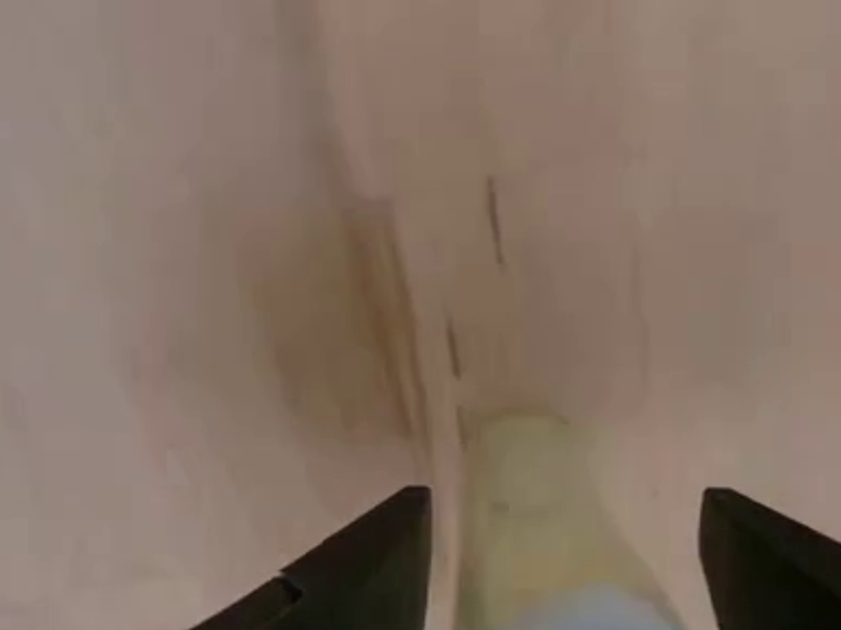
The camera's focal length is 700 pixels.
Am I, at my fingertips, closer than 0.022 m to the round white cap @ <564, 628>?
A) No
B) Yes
A
